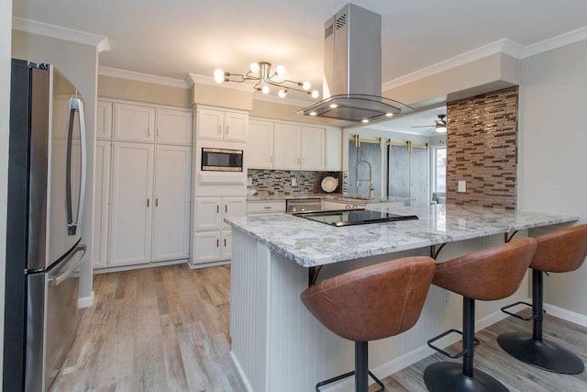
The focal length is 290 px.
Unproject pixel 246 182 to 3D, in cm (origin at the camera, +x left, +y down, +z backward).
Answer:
(68, -20, -420)

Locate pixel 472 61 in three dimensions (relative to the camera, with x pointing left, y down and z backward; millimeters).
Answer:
(-1790, -1346, -2916)

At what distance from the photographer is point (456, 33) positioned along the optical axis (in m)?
2.58

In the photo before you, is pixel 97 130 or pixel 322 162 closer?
pixel 97 130

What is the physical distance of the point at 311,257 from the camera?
1103 mm

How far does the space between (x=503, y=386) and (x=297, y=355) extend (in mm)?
1279

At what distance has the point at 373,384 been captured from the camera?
1761 millimetres

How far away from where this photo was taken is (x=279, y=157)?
15.4ft

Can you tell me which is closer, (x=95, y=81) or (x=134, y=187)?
(x=95, y=81)

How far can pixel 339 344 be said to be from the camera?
159 cm

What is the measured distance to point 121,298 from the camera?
9.50ft

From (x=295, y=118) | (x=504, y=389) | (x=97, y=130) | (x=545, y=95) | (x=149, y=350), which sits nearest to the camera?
(x=504, y=389)

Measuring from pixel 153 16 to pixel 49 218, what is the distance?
72.6 inches

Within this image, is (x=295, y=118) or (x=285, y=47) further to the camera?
(x=295, y=118)

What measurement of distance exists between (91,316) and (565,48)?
15.7 ft

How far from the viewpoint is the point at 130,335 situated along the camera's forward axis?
88.0 inches

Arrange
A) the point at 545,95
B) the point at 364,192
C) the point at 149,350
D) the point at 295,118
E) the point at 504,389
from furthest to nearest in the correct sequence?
the point at 364,192, the point at 295,118, the point at 545,95, the point at 149,350, the point at 504,389

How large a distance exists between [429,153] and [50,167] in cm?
762

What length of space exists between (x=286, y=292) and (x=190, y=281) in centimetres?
236

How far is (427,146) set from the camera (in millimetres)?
7387

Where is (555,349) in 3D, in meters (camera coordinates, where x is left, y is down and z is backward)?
(-1.83, 1.07, -2.05)

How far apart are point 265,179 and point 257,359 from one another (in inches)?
143

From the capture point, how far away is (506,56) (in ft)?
9.05
